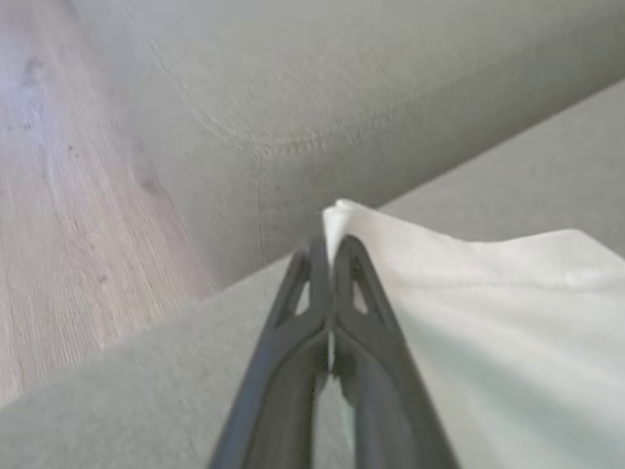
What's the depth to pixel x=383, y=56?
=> 387 mm.
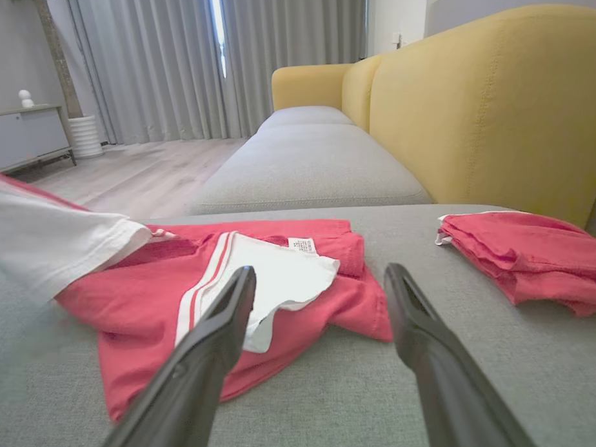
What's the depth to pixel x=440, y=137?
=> 697 mm.
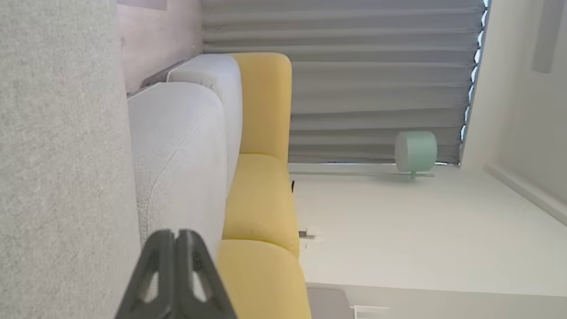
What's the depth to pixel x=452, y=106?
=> 3863 mm.
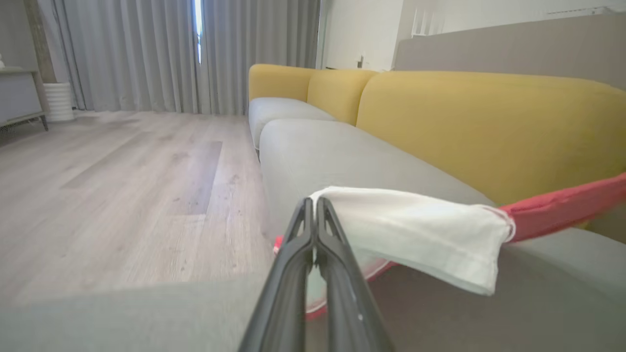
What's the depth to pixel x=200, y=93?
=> 3053 mm.
